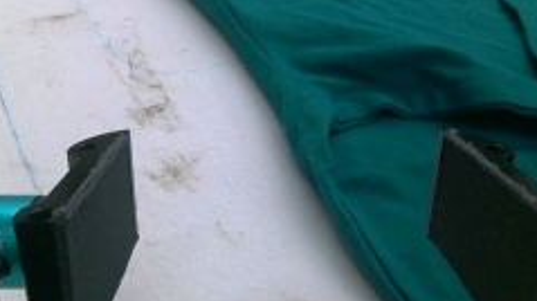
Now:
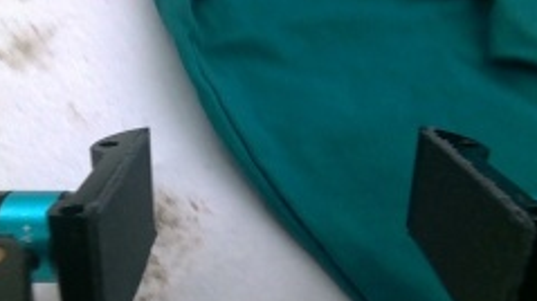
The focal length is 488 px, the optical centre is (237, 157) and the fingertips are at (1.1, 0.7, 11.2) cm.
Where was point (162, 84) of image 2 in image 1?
[297, 211]
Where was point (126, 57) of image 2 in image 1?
[262, 185]
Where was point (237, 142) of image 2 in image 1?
[376, 265]
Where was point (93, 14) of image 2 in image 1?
[229, 147]
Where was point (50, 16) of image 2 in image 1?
[193, 147]
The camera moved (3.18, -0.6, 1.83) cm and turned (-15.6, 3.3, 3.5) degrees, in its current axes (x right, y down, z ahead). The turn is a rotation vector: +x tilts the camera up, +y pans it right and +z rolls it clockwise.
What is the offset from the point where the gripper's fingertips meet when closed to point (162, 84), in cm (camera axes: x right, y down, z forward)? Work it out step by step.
In image 1: (297, 211)
Lens distortion: small
Corrected for the turn = (297, 211) rotated by (15.6, -3.3, -3.5) degrees = (268, 74)
Parallax in x = 268 - 162 = 106 px
Pixels from centre = 268 - 237 = 31 px
Depth = (focal length * move right - pixels from centre * move ahead) / parallax = (488 * 3.18 - 31 * 1.83) / 106 = (1551.84 - 56.73) / 106 = 1495.11 / 106 = 14.1 cm
Right of the camera = (x - centre x) * depth / focal length = (162 - 237) * 14.1 / 488 = -2.2 cm
Down from the camera = (y - centre y) * depth / focal length = (84 - 157) * 14.1 / 488 = -2.1 cm
From the fingertips = (right, down, depth) - fingertips = (-2.2, -2.1, 14.1) - (1.1, 0.7, 11.2) = (-3.3, -2.8, 2.9) cm
Would the fingertips close on that exact spot? no
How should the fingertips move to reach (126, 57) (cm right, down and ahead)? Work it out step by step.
In image 1: (262, 185)
Lens distortion: small
Corrected for the turn = (262, 185) rotated by (15.6, -3.3, -3.5) degrees = (232, 50)
Parallax in x = 232 - 126 = 106 px
Pixels from centre = 232 - 237 = -5 px
Depth = (focal length * move right - pixels from centre * move ahead) / parallax = (488 * 3.18 - (-5) * 1.83) / 106 = (1551.84 - (-9.15)) / 106 = 1560.99 / 106 = 14.7 cm
Right of the camera = (x - centre x) * depth / focal length = (126 - 237) * 14.7 / 488 = -3.3 cm
Down from the camera = (y - centre y) * depth / focal length = (57 - 157) * 14.7 / 488 = -3.0 cm
From the fingertips = (right, down, depth) - fingertips = (-3.3, -3.0, 14.7) - (1.1, 0.7, 11.2) = (-4.4, -3.7, 3.5) cm
Would the fingertips close on that exact spot? no
